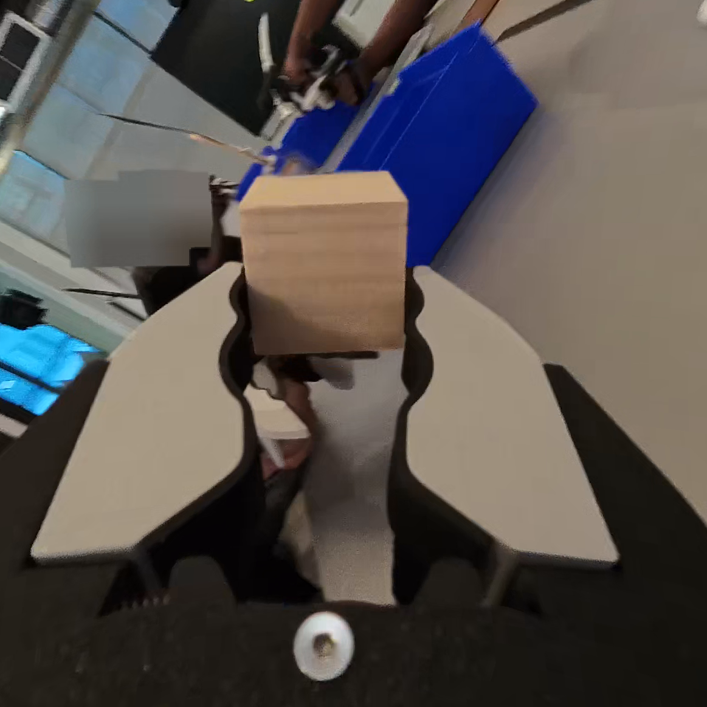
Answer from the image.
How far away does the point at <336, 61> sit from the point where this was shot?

1.13 meters.

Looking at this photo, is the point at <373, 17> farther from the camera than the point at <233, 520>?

Yes.

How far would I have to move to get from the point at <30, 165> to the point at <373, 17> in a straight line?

3.60 meters.

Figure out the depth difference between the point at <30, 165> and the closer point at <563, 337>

4.24 meters.

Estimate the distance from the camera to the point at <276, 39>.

3.49 meters.

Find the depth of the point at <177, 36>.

3.36 meters.

